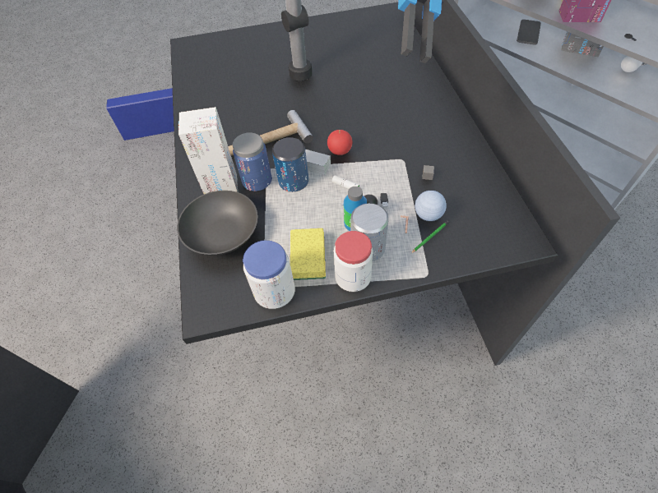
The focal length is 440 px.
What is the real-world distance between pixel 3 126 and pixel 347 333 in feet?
7.010

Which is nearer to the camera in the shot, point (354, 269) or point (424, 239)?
point (354, 269)

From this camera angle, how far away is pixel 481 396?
4.749 feet

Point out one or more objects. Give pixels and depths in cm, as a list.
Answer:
- jar (269,274): 77.8 cm
- bowl (217,223): 100.6 cm
- ball (430,205): 93.7 cm
- can (290,164): 97.3 cm

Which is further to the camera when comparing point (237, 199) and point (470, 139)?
point (470, 139)

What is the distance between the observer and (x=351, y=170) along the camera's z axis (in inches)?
42.68

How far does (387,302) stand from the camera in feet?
5.420

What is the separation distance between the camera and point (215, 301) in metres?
0.898

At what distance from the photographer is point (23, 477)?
1.355 meters

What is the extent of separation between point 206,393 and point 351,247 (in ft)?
3.123

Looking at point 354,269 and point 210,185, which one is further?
point 210,185

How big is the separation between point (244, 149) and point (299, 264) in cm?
28.2

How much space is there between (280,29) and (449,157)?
76.3cm

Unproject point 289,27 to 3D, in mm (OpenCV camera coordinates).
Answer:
(-102, -571, 1154)

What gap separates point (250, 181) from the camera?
1.027 m

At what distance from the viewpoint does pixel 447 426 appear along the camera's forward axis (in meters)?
1.401

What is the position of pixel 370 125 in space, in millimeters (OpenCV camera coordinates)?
(110, -322, 1174)

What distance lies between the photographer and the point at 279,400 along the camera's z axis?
57.78 inches
